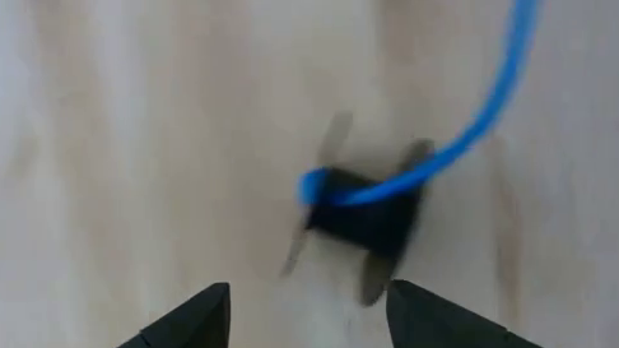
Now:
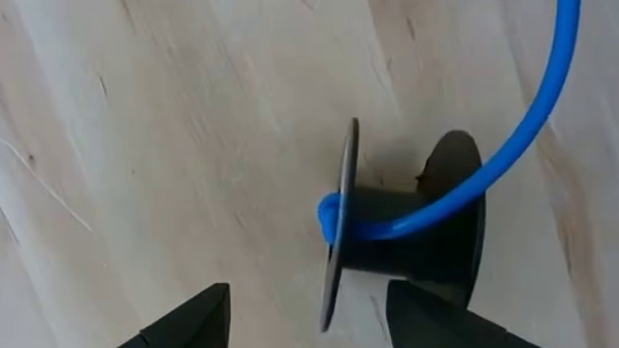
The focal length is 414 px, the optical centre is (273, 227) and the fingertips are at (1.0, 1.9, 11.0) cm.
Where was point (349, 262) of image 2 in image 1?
[317, 224]
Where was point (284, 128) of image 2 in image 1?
[289, 113]
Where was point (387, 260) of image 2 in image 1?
[346, 227]
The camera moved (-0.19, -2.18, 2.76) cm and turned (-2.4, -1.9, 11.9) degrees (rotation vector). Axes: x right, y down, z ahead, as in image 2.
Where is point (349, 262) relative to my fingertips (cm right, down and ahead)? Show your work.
In image 1: (317, 224)
Lens distortion: small
With the camera's turn undone = (317, 224) rotated by (2.4, 1.9, -11.9) degrees = (328, 196)
Disparity in y = 196 - 262 = -66 px
Pixels from centre = 196 - 227 = -31 px
Depth = (focal length · move down - pixels from centre · move ahead) / disparity = (414 · (-2.18) - (-31) · 2.76) / (-66) = (-902.52 - (-85.56)) / (-66) = -816.96 / (-66) = 12.4 cm
Right of the camera = (x - centre x) · depth / focal length = (349 - 273) · 12.4 / 414 = 2.3 cm
Down from the camera = (y - centre y) · depth / focal length = (262 - 227) · 12.4 / 414 = 1.0 cm
Offset = (right, down, depth) - fingertips = (2.3, 1.0, 12.4) - (1.0, 1.9, 11.0) = (1.3, -0.9, 1.4) cm
Is that point where the fingertips would close? no
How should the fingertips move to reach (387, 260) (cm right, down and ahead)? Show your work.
In image 1: (346, 227)
Lens distortion: small
With the camera's turn undone = (346, 227) rotated by (2.4, 1.9, -11.9) degrees = (357, 193)
Disparity in y = 193 - 260 = -67 px
Pixels from centre = 193 - 227 = -34 px
Depth = (focal length · move down - pixels from centre · move ahead) / disparity = (414 · (-2.18) - (-34) · 2.76) / (-67) = (-902.52 - (-93.84)) / (-67) = -808.68 / (-67) = 12.1 cm
Right of the camera = (x - centre x) · depth / focal length = (387 - 273) · 12.1 / 414 = 3.3 cm
Down from the camera = (y - centre y) · depth / focal length = (260 - 227) · 12.1 / 414 = 1.0 cm
Offset = (right, down, depth) - fingertips = (3.3, 1.0, 12.1) - (1.0, 1.9, 11.0) = (2.3, -0.9, 1.1) cm
Is that point where the fingertips would close? maybe
